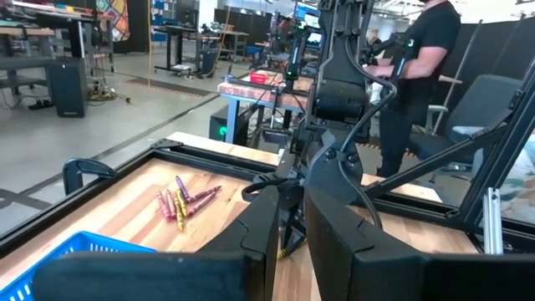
- If the end effector wanted to touch the blue basket at [84, 242], how should it shift along each of its own axes?
a. left: 24 centimeters, down: 17 centimeters, forward: 18 centimeters b. left: 24 centimeters, up: 17 centimeters, forward: 18 centimeters c. right: 24 centimeters, up: 17 centimeters, forward: 18 centimeters d. right: 24 centimeters, down: 17 centimeters, forward: 18 centimeters
- a. left: 24 centimeters, down: 17 centimeters, forward: 18 centimeters
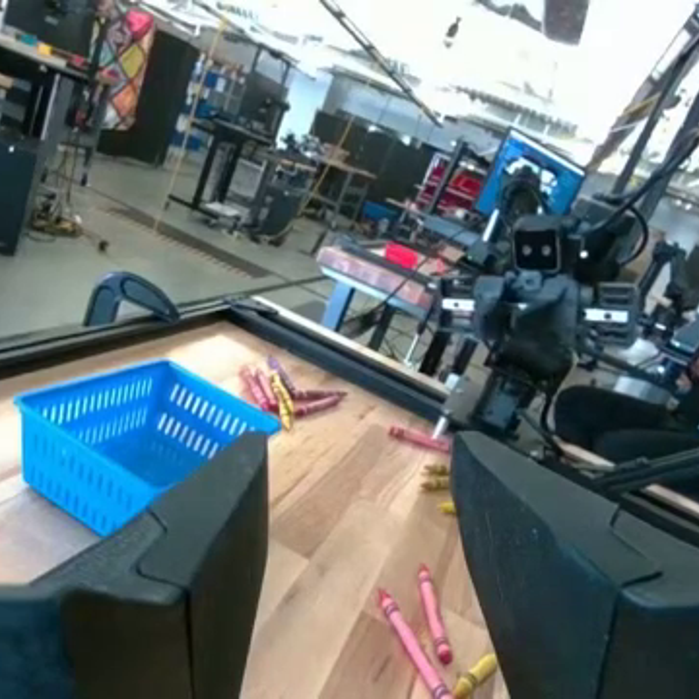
- If the end effector wanted to touch the crayon at [435, 624], how should it shift along each of its own axes?
a. right: 7 centimeters, down: 24 centimeters, forward: 22 centimeters b. right: 7 centimeters, up: 24 centimeters, forward: 22 centimeters c. left: 7 centimeters, up: 24 centimeters, forward: 22 centimeters d. left: 7 centimeters, down: 24 centimeters, forward: 22 centimeters
- a. right: 7 centimeters, down: 24 centimeters, forward: 22 centimeters
